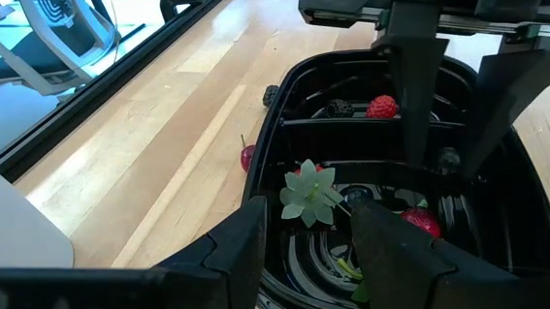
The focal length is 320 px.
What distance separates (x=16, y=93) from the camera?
1905 millimetres

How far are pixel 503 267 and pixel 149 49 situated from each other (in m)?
0.440

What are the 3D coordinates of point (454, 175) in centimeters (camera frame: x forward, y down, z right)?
(21.2, 1.5, 12.4)

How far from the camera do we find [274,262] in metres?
0.183

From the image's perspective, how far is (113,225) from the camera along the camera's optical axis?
0.744 ft

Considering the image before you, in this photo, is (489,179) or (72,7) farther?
(72,7)

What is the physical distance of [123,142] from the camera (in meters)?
0.299

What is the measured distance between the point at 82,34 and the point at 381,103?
158.0cm

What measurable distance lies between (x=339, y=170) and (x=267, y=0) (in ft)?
1.413

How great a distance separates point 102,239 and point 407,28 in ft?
0.752

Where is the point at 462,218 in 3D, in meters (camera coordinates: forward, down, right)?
(0.194, 0.040, 0.118)

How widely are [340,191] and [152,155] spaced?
16.6 cm

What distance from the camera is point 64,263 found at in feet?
0.668

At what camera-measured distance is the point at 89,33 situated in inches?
57.09

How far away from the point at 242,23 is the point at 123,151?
29.8 cm

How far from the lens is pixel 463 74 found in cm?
23.9

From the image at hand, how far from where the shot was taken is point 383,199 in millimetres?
220

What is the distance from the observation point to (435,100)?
0.865ft

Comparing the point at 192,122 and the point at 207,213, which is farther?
the point at 192,122

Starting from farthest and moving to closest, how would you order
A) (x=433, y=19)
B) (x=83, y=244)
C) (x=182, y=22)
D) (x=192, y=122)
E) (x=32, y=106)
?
(x=32, y=106)
(x=182, y=22)
(x=192, y=122)
(x=83, y=244)
(x=433, y=19)

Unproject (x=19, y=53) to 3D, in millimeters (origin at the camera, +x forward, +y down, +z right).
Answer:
(1350, -428, -1082)

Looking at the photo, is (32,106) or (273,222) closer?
(273,222)

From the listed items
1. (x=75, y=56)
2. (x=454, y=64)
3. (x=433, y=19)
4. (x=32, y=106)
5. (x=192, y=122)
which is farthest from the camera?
(x=32, y=106)
